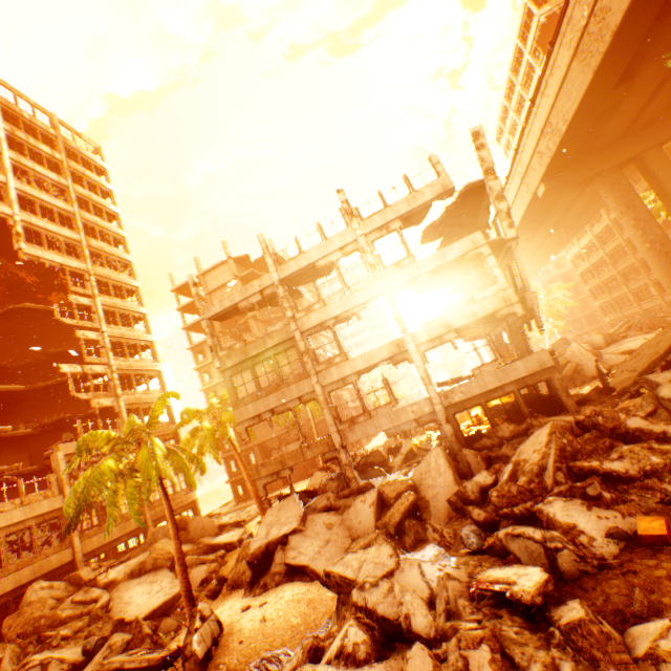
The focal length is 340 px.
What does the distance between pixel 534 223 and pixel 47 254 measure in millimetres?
47079

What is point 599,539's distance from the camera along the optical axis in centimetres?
614

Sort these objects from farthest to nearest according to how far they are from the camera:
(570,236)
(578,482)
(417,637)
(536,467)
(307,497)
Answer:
1. (570,236)
2. (307,497)
3. (536,467)
4. (578,482)
5. (417,637)

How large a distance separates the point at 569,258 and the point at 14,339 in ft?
245

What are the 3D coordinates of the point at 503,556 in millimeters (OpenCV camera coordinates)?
(3703, 4857, 7383)

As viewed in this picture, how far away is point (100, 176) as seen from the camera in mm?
37250

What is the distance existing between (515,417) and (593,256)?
4964cm

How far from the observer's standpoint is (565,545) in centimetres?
595

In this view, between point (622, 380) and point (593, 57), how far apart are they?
52.2 feet

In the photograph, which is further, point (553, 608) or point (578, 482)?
point (578, 482)

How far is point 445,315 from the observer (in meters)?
15.5

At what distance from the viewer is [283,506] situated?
1534cm

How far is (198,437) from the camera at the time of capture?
91.0 feet

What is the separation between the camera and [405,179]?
55.4 ft

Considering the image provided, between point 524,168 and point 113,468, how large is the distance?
33013 mm

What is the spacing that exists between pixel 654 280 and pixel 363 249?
147 ft

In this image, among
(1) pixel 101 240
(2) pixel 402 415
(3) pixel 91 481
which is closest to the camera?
(3) pixel 91 481

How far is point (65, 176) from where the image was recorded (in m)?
31.2

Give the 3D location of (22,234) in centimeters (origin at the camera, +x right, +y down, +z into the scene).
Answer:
(-2310, -747, 2477)

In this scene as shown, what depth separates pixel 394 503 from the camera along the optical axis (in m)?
12.0

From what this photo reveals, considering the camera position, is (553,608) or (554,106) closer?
(553,608)

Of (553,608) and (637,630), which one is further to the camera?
(553,608)

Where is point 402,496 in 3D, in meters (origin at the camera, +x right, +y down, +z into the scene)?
(2.40, 5.79, 12.07)
